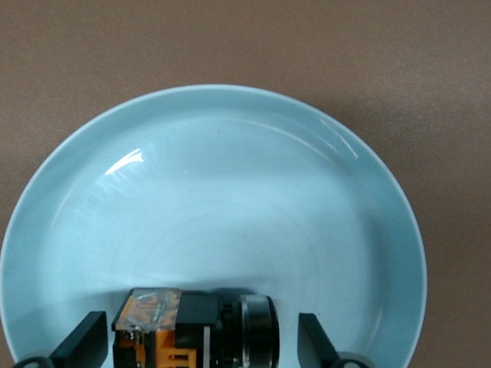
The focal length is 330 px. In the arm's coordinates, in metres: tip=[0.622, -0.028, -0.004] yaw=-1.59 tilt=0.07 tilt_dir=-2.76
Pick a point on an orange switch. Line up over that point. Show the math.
Orange switch: at (195, 341)
Spot straight below the gripper: (202, 331)
Gap right in the picture: about -0.001 m
Gap up in the picture: about 0.014 m, after correcting for the viewing angle (in raw pixels, the point is below the landing spot)
Picture right, in the arm's axes = (cos(yaw), sin(yaw)) = (cos(-1.59), sin(-1.59)) = (-0.019, -1.000)
Picture up, in the arm's axes = (-sin(yaw), cos(yaw)) = (1.000, -0.019)
Move = gap right * picture right + gap up * picture up = -0.001 * (-0.019, -1.000) + 0.014 * (1.000, -0.019) = (0.014, 0.001) m
Target = tip + move = (0.622, -0.028) + (0.014, 0.001) = (0.636, -0.027) m
Distance to move = sqrt(0.014^2 + 0.001^2) = 0.014 m
Lined up already (within 0.02 m)? 0.014 < 0.02, so yes
